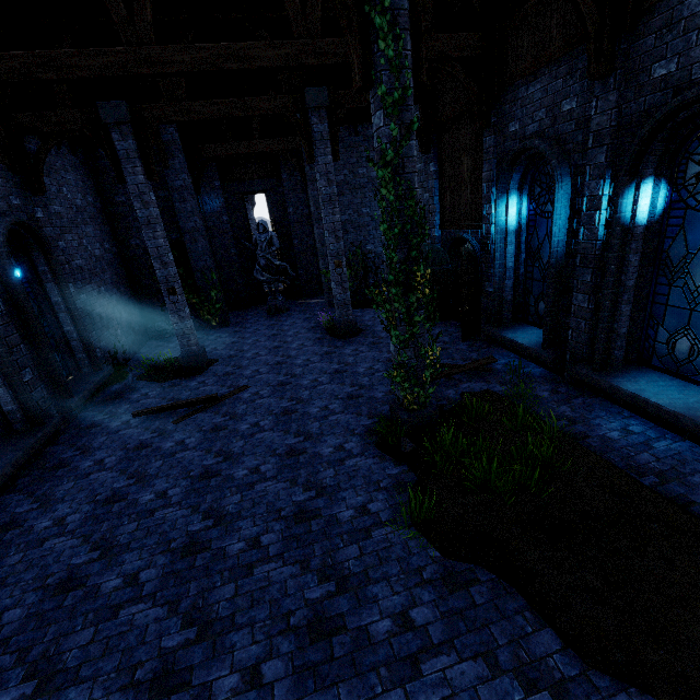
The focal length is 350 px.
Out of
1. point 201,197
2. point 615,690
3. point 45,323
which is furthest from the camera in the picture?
point 201,197

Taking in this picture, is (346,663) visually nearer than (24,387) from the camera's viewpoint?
Yes

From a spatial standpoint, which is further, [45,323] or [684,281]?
[45,323]

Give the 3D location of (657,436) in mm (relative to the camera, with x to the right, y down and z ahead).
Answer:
(4838, 1366, 5500)

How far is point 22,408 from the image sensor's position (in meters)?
6.99

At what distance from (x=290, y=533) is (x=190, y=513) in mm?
1685

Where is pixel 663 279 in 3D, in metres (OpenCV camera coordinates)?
(5.00, -1.13, 5.59)

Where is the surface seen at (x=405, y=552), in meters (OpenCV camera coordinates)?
(0.66, 2.44, 4.21)

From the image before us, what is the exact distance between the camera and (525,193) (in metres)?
7.95

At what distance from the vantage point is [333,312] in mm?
15195

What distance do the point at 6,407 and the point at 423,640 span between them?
8.35 m

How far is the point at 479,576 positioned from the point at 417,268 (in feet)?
13.0

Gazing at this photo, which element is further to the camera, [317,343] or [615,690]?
[317,343]

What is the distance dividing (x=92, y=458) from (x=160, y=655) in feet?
15.8

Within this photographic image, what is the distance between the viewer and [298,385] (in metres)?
8.87

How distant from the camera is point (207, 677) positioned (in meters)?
3.28

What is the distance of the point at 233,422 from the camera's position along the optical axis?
7562 millimetres

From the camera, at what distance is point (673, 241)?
17.5 ft

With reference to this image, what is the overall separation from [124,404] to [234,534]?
20.5 ft

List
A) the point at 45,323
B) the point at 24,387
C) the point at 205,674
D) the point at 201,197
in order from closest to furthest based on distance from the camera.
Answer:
the point at 205,674, the point at 24,387, the point at 45,323, the point at 201,197

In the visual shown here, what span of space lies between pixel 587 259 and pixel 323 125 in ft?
24.9

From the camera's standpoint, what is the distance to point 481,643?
3258 mm

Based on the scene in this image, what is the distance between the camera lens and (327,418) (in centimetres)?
724
